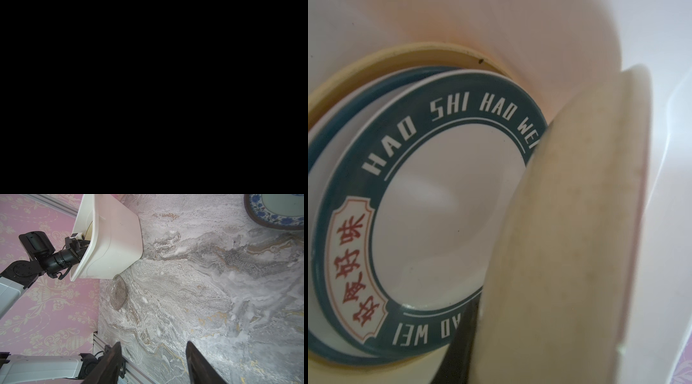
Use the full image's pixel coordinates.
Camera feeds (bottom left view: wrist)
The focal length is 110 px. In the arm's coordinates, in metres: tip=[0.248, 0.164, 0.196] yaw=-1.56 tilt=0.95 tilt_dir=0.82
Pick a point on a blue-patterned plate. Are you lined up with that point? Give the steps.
Blue-patterned plate: at (276, 210)
Where the gripper would land if lowered vertically: (214, 320)
Error right in the picture ≈ 0.104 m
Error up in the picture ≈ 0.175 m
Picture right, in the arm's axes = (cos(yaw), sin(yaw)) = (cos(-1.56), sin(-1.56)) = (0.011, -1.000)
Picture up, in the arm's axes = (-sin(yaw), cos(yaw)) = (1.000, 0.011)
Move = error right × picture right + error up × picture up = 0.104 × (0.011, -1.000) + 0.175 × (1.000, 0.011) = (0.176, -0.102) m
Target = tip + move = (0.248, 0.164) + (0.176, -0.102) = (0.424, 0.062) m
Distance to move = √(0.176² + (-0.102)²) = 0.203 m
Lined up (within 0.02 m)? 0.203 ≥ 0.02, so no
